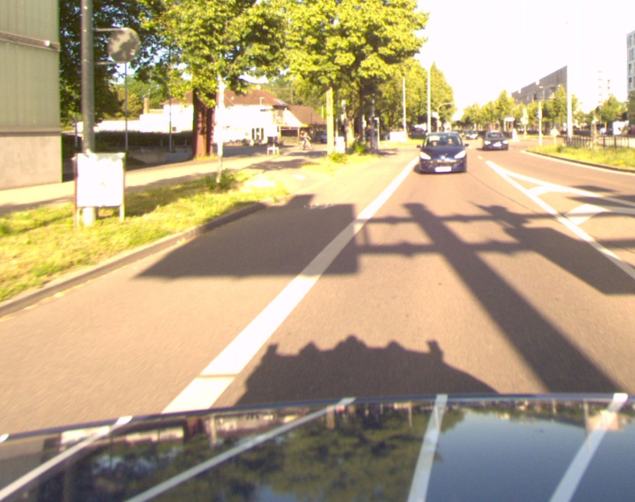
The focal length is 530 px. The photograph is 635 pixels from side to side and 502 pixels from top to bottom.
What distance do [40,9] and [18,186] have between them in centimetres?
478

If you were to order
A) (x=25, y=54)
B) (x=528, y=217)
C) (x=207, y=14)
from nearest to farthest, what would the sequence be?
(x=528, y=217) < (x=207, y=14) < (x=25, y=54)

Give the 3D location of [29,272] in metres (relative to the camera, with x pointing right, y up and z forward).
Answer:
(-3.23, -0.13, 7.43)

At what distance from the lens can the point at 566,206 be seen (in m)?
10.1

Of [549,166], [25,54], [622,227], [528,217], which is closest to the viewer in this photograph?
[622,227]

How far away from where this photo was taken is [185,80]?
80.5 feet

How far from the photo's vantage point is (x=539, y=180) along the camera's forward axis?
1512 centimetres

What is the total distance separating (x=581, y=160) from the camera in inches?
816

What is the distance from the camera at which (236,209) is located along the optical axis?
12091 millimetres

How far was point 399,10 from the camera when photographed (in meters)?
21.0

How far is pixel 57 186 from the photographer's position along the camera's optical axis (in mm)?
16655

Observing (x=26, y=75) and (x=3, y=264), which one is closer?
(x=3, y=264)

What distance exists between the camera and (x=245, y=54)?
14086 millimetres

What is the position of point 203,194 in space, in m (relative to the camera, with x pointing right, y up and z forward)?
(-2.77, 1.56, 14.92)

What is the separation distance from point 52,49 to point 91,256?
10.2m

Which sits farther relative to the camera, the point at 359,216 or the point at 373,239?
the point at 359,216

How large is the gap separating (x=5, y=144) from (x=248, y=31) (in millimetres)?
6488

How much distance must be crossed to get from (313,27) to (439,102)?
184 ft

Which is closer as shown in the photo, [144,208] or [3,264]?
[3,264]

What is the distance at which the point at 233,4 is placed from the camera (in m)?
13.5

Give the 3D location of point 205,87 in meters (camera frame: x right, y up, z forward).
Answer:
(-4.72, 7.21, 24.15)

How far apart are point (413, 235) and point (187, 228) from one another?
399 cm

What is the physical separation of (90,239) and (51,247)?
64 centimetres
